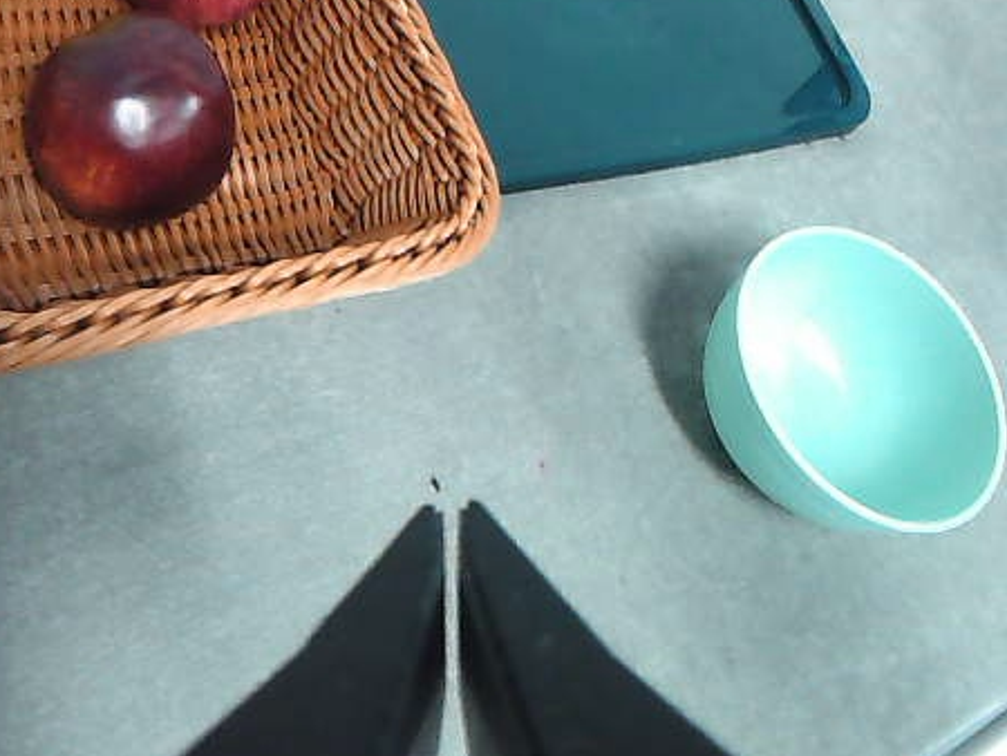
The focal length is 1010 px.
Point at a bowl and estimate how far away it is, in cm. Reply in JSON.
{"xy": [851, 383], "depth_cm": 44.3}
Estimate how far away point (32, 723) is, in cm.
27.8
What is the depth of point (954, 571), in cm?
42.6
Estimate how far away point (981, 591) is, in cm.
42.6
